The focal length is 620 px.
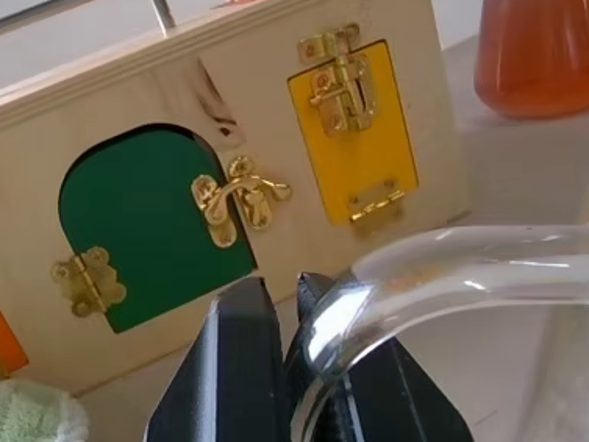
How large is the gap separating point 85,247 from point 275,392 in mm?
182

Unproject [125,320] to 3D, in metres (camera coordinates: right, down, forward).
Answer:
(-0.069, 0.041, 0.247)

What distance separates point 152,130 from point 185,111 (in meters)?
0.014

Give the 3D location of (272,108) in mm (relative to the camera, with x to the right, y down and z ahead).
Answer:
(-9, -43, 243)

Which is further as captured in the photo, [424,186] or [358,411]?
[424,186]

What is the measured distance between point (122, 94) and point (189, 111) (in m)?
0.026

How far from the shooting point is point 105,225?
0.759ft

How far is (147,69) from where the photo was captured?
8.47 inches

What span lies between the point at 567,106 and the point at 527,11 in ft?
0.198

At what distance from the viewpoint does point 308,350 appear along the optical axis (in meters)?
0.076

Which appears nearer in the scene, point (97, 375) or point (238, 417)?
point (238, 417)

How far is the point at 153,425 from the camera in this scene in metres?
0.066

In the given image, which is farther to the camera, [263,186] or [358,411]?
[263,186]

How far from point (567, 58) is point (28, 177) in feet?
1.003

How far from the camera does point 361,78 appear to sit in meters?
0.258

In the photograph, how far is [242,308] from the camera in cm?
7.8

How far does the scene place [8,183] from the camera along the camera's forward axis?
0.680 ft

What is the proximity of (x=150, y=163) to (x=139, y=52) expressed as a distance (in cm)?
4.0

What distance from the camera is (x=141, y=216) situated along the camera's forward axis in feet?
0.774

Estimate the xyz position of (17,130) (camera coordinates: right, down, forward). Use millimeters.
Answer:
(-94, -31, 204)

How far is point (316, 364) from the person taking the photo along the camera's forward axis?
7.4cm
